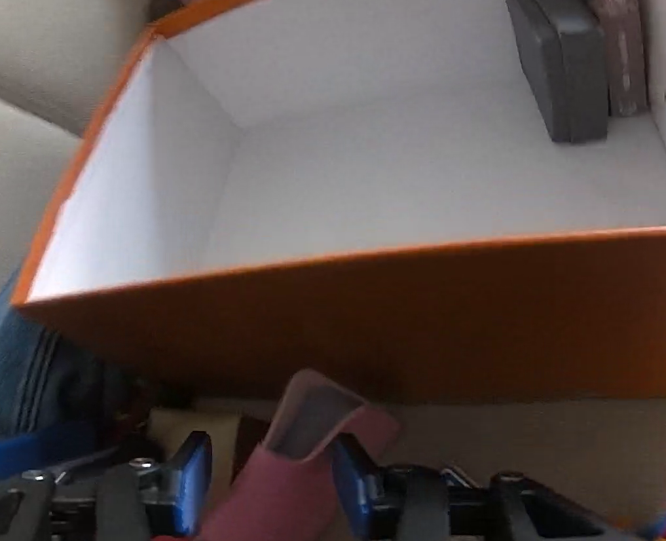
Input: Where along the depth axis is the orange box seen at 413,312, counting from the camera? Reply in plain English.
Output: Seen from the camera, the orange box seen at 413,312 lies at a depth of 13.9 cm.
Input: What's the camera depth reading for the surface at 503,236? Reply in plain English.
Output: From where the picture was taken, the surface at 503,236 is about 23.8 cm away.
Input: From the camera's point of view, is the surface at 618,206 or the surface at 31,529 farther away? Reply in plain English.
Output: Looking at the surface at 31,529 and the surface at 618,206, the one further back is the surface at 618,206.
